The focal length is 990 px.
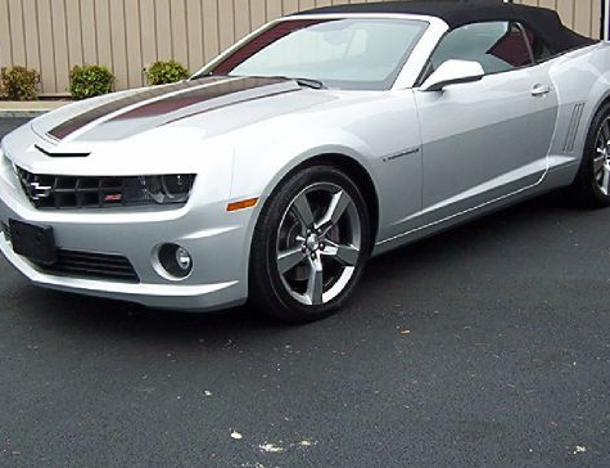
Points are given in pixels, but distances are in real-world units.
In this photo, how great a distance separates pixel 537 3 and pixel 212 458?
408 inches

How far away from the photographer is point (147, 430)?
3.62 m

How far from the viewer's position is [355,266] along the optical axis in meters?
4.81

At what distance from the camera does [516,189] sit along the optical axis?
5844 millimetres

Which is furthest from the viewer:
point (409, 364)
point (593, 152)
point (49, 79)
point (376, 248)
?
point (49, 79)

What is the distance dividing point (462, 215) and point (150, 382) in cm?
218

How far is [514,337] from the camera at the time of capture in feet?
14.5

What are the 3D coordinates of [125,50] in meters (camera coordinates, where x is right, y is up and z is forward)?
(-2.44, 2.49, 13.50)

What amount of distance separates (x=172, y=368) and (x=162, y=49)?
32.3ft

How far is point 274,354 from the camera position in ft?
14.1

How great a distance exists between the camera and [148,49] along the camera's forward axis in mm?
13459

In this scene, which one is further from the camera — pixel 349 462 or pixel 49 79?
pixel 49 79

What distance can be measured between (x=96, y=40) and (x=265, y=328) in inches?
387

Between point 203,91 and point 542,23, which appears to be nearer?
point 203,91

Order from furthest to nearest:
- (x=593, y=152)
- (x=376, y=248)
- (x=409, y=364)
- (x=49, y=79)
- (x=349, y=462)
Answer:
(x=49, y=79) > (x=593, y=152) > (x=376, y=248) > (x=409, y=364) > (x=349, y=462)

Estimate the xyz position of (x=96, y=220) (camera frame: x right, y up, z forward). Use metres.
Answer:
(-0.88, 0.06, 4.24)

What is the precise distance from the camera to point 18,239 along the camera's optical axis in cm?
456

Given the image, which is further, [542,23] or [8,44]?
[8,44]

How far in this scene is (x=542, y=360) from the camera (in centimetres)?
414

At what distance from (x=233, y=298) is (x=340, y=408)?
801mm

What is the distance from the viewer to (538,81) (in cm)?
598

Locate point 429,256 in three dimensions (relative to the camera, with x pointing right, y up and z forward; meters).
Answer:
(0.72, -0.13, 5.78)

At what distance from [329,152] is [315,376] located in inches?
43.2
